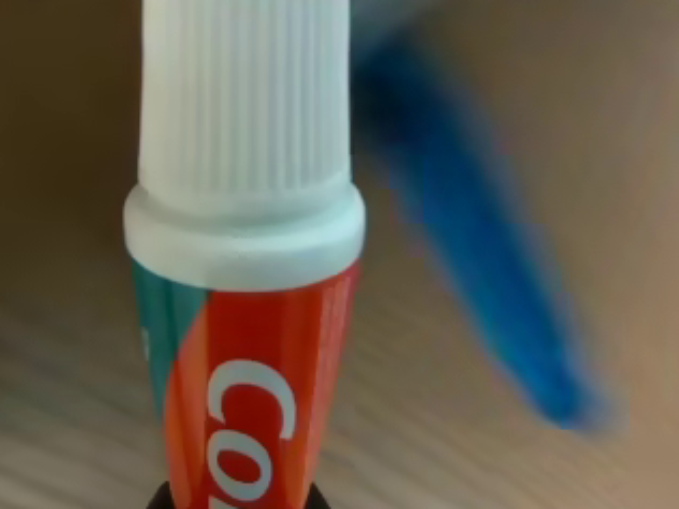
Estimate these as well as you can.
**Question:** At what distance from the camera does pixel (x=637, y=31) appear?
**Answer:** 12.7 centimeters

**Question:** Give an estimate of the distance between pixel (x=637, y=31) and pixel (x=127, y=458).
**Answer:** 11.4 centimeters

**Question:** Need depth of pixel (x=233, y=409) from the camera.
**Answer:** 6.1 centimeters

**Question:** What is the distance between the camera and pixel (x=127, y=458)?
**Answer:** 11.8 centimeters

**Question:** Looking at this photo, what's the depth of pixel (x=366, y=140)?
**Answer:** 11.1 centimeters

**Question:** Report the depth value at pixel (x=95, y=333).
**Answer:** 10.4 centimeters

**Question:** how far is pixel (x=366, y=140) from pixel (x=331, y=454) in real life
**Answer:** 6.5 centimeters

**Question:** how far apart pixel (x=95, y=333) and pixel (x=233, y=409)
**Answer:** 5.2 centimeters

